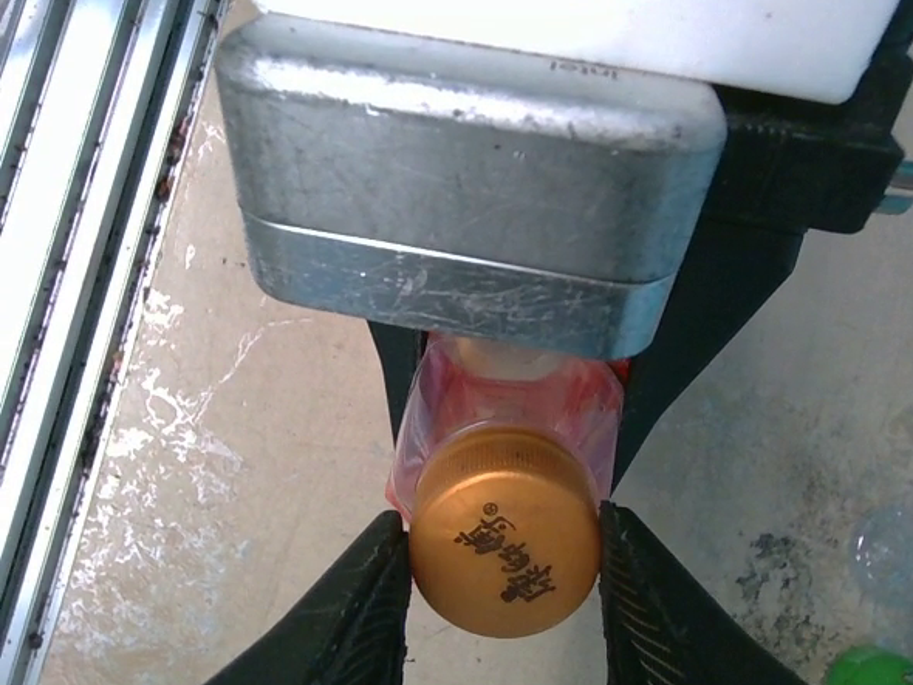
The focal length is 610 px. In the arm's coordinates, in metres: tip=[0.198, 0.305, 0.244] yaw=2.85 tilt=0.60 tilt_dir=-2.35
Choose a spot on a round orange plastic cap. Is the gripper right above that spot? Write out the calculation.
Round orange plastic cap: pixel (506, 551)
Spot straight below the gripper: (504, 540)
Gap right in the image: about -0.002 m
Gap up in the image: about 0.000 m
Image right, in the arm's axes = (cos(yaw), sin(yaw)) = (cos(2.85), sin(2.85)) = (-0.958, 0.287)
Image up, in the arm's axes = (-sin(yaw), cos(yaw)) = (-0.287, -0.958)
Move = gap right * image right + gap up * image up = -0.002 * (-0.958, 0.287) + 0.000 * (-0.287, -0.958) = (0.002, -0.001) m
New position = tip + move = (0.198, 0.305) + (0.002, -0.001) = (0.200, 0.304) m
Distance to move = sqrt(0.002^2 + (-0.001)^2) = 0.002 m
Lined up (within 0.02 m)? 0.002 < 0.02, so yes
